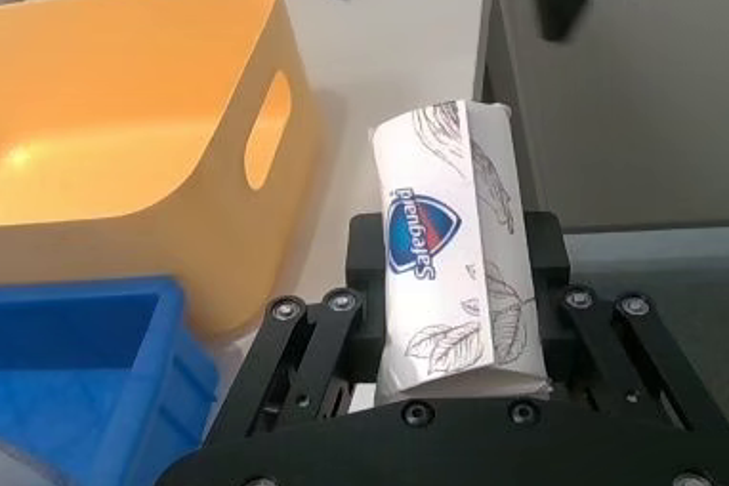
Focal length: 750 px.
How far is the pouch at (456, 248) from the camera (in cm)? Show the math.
True size ≈ 2.9 cm
Opposite edges: (386, 251), (527, 245)
Apparent size = √((527 − 386)² + (251 − 245)²) = 141 px
Depth = focal length × true size / apparent size = 750 × 2.9 / 141 = 15.4 cm
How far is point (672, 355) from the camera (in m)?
0.14
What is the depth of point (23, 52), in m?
0.54
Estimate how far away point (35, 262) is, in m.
0.36
